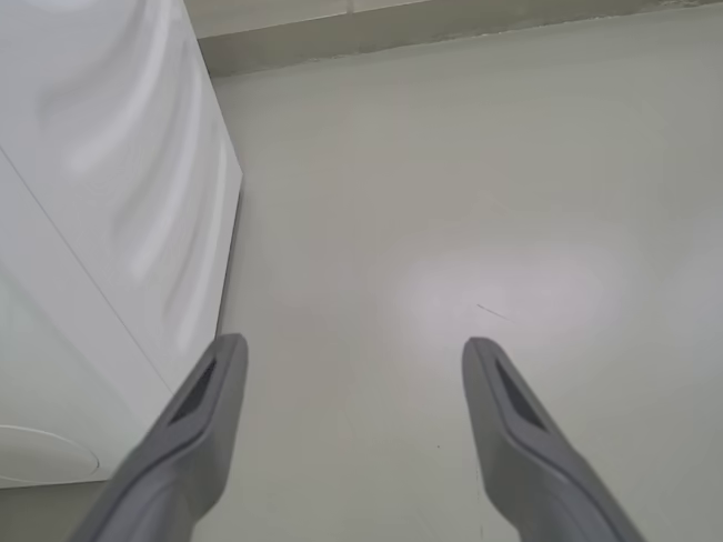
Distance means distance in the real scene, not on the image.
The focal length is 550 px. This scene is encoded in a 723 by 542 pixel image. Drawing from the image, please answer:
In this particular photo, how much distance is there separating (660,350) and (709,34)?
22.49 inches

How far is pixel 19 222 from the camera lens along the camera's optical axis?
262 millimetres

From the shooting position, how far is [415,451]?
426 mm

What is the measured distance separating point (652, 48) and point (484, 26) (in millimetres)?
244

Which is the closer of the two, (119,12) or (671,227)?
(119,12)

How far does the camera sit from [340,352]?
1.639ft

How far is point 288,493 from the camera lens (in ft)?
1.378

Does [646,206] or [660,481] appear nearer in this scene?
[660,481]

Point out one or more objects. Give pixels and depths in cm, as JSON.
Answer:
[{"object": "round filter cap", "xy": [22, 452], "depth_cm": 39.3}]

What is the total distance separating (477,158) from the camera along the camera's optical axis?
2.160 feet

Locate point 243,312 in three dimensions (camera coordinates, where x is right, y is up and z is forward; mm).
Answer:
(-120, -43, 550)

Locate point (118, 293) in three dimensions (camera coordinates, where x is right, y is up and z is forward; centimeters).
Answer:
(-16.0, -1.5, 34.9)

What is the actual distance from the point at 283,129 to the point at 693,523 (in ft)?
2.084

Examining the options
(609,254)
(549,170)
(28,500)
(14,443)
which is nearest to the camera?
(14,443)

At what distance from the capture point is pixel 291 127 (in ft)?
2.511

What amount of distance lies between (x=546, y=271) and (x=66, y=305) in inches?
16.24

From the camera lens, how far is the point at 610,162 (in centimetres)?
61.9

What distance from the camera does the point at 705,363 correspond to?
0.438 m
